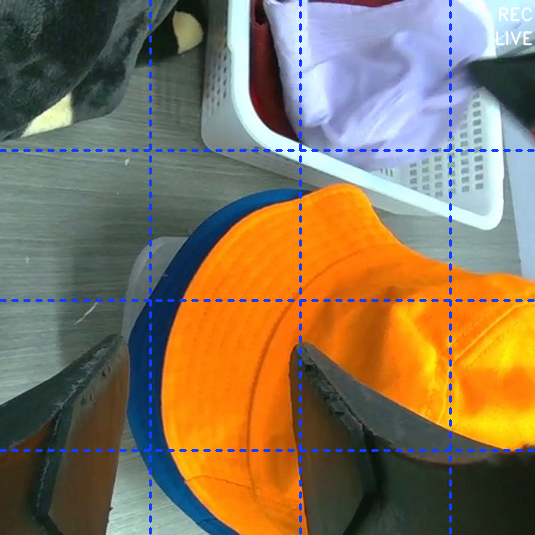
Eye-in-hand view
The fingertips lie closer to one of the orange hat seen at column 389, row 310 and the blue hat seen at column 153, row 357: the orange hat.
